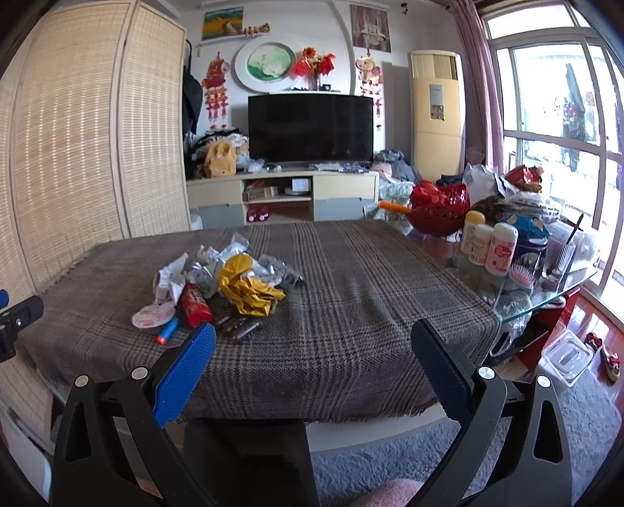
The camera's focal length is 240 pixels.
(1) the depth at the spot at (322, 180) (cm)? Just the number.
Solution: 161.2
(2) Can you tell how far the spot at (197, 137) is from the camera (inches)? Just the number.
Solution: 69.6
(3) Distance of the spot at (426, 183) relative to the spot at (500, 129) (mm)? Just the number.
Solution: 1486
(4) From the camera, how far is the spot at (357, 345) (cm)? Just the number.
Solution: 26.3
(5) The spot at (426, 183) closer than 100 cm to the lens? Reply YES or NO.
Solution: YES
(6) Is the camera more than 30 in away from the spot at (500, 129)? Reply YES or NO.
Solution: YES
